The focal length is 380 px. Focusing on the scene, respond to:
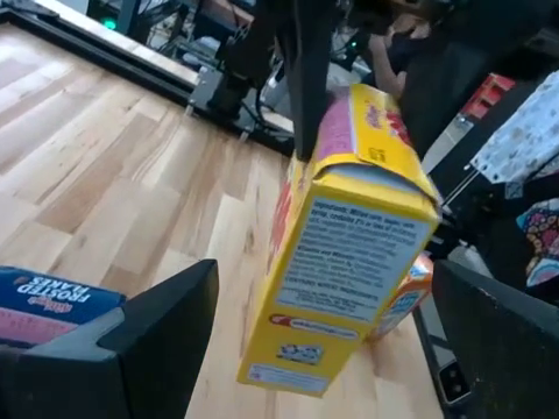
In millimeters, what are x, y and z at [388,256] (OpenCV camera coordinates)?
(34, 15, 117)

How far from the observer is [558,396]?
0.197 feet

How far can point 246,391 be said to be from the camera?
344mm

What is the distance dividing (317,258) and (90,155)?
1.470 feet

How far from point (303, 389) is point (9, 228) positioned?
0.327 meters

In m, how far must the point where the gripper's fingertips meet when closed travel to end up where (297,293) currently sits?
0.024

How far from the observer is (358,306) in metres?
0.131

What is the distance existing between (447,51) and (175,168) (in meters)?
0.459

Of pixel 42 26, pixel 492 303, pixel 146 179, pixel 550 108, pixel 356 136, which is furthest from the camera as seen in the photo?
pixel 550 108

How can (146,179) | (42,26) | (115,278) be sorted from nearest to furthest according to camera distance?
(115,278) → (146,179) → (42,26)

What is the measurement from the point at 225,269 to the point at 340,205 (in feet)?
1.166

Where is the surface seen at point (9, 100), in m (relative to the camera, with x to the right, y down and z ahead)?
(-0.340, -0.137, 0.487)

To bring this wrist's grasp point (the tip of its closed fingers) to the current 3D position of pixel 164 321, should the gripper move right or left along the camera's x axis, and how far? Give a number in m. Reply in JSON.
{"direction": "left", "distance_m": 0.037}

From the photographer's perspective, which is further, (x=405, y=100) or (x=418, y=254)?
(x=405, y=100)

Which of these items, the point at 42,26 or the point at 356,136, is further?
the point at 42,26

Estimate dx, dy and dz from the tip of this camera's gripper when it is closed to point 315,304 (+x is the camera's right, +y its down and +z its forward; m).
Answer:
(-0.002, 0.013, 0.023)

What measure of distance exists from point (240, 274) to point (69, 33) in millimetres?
547

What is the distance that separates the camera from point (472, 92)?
0.148 m

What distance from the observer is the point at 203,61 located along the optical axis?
8.448ft

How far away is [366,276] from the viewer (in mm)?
122

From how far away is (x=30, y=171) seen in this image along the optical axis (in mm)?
418

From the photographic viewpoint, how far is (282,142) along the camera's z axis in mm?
733

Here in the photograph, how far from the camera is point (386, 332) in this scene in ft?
1.542

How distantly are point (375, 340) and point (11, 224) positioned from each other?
418mm

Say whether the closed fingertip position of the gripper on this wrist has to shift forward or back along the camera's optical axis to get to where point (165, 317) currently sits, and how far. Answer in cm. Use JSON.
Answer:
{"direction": "back", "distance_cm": 3.5}

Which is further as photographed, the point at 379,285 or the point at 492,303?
the point at 379,285

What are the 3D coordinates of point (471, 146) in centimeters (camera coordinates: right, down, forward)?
(181.0, -59.9, 347.7)
